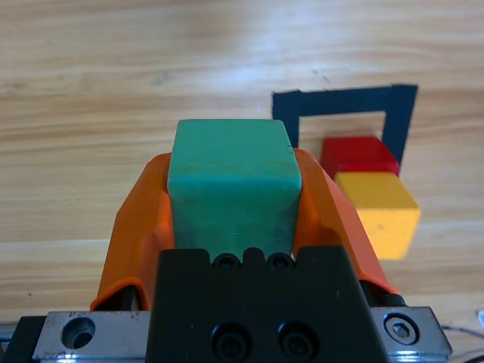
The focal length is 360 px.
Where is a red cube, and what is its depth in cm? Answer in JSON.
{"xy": [356, 155], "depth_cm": 25.0}
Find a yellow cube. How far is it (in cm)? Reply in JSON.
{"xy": [388, 211], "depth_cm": 20.8}
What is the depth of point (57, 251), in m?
0.34
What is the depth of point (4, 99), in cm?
26.4
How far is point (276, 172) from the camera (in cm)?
11.2
